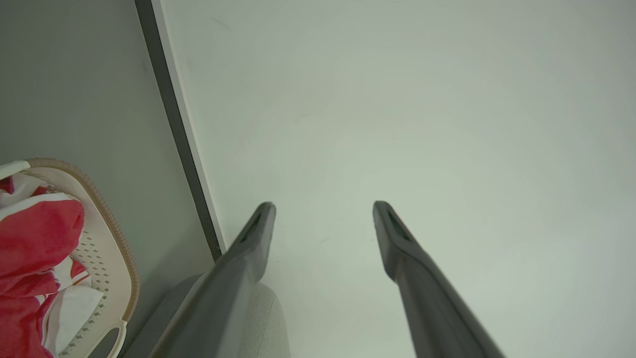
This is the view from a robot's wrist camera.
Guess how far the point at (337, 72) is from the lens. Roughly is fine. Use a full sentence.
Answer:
The z-distance from the camera to the point at (337, 72) is 22in.
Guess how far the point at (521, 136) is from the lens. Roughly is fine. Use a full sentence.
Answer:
The z-distance from the camera to the point at (521, 136) is 24in.
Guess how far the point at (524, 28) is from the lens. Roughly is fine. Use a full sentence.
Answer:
The z-distance from the camera to the point at (524, 28) is 19in.
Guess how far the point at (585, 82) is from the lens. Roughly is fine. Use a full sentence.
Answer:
The z-distance from the camera to the point at (585, 82) is 20in.
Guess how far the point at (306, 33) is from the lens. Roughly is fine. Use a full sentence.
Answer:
The z-distance from the camera to the point at (306, 33) is 21in.
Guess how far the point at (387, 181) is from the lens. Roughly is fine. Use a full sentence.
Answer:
The z-distance from the camera to the point at (387, 181) is 28in.
